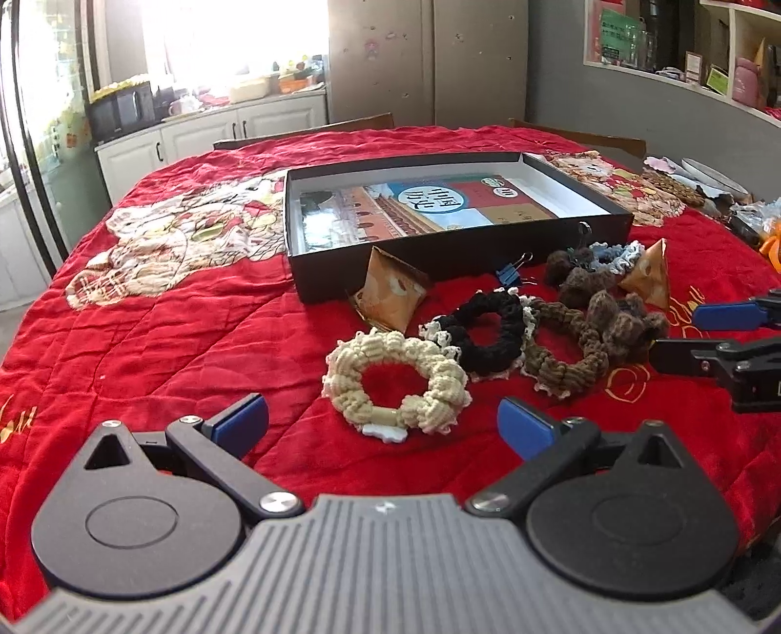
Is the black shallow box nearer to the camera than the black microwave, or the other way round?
black shallow box

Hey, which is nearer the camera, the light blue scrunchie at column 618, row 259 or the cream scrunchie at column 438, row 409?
cream scrunchie

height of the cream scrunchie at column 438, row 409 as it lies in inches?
1.2

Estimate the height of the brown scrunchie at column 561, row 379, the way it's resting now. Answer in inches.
0.8

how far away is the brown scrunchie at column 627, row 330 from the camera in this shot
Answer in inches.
7.3

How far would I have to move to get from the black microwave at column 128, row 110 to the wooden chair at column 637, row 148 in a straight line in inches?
90.6

